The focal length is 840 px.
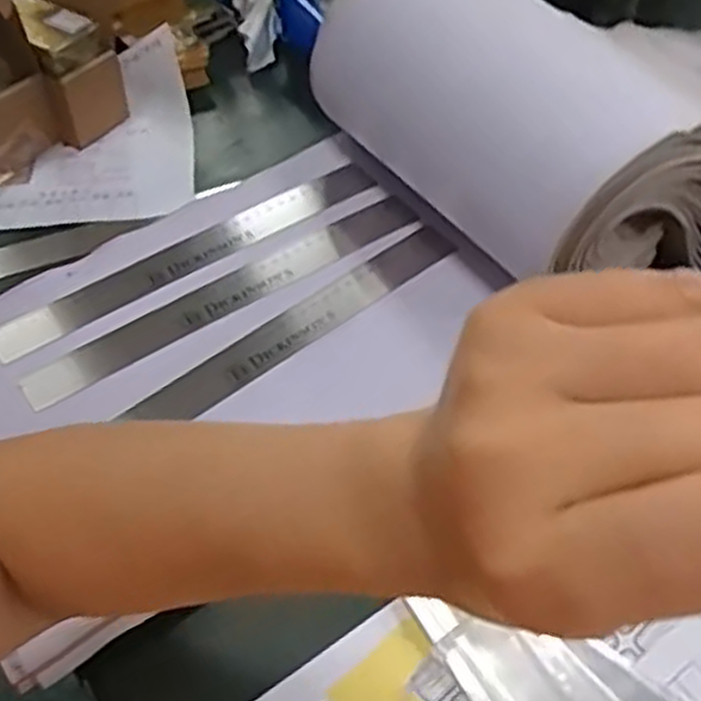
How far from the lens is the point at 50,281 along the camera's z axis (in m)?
0.576

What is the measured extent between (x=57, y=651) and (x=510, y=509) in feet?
1.133

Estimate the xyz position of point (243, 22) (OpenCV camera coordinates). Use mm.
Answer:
(-103, -314, 811)

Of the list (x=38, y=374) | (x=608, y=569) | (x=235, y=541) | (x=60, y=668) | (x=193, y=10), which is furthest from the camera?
(x=193, y=10)

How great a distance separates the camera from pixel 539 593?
142 mm

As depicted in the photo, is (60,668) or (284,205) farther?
(284,205)

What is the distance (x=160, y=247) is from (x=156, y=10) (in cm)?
32.7

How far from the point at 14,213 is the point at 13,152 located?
0.059 metres

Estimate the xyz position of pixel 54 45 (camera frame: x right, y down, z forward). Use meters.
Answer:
(-0.241, -0.247, 0.681)

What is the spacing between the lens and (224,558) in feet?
0.851

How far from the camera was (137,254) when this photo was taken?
1.942 feet

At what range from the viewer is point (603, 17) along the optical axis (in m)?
0.785

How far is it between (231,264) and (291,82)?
290 millimetres

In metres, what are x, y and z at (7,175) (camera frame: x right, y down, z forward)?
(-0.280, -0.143, 0.680)

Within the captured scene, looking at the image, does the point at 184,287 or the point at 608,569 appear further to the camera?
the point at 184,287

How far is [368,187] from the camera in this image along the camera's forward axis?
628mm

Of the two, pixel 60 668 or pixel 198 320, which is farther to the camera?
pixel 198 320

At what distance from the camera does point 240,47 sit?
2.614ft

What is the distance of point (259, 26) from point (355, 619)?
1.882 ft

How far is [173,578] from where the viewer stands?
0.918 feet

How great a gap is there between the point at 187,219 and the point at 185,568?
38.1 centimetres

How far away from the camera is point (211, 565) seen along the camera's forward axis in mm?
265

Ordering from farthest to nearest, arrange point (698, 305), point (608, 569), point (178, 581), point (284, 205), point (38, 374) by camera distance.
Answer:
point (284, 205)
point (38, 374)
point (178, 581)
point (698, 305)
point (608, 569)
